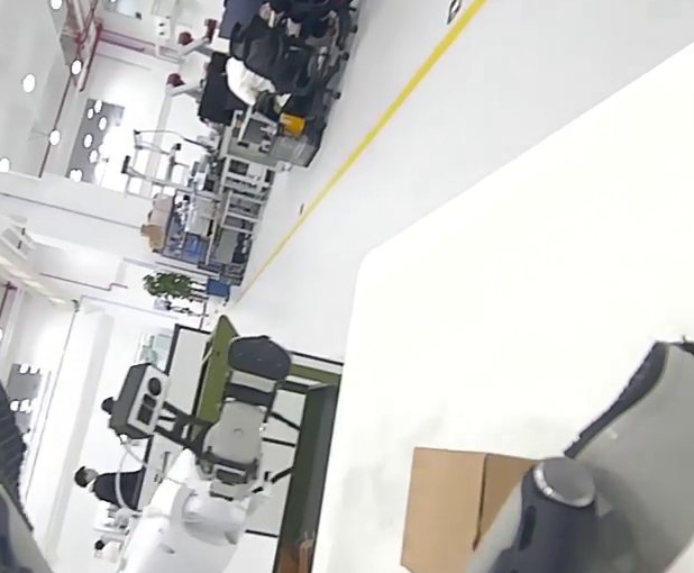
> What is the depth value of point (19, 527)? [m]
0.074 meters
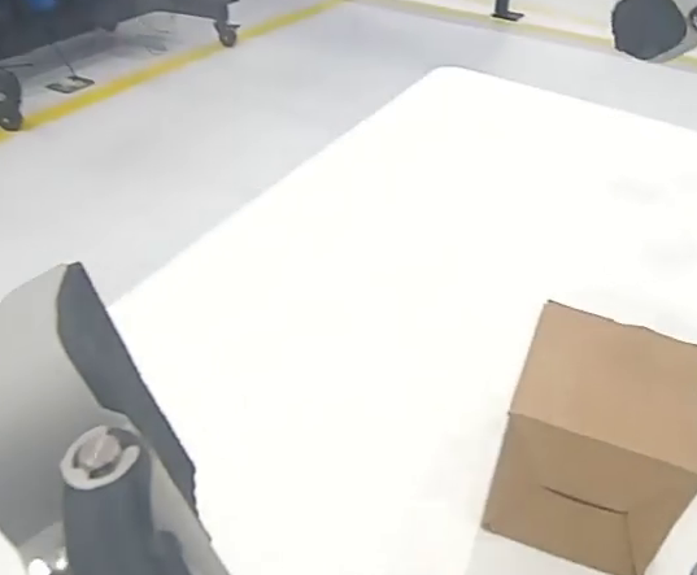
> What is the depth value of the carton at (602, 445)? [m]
0.223 meters
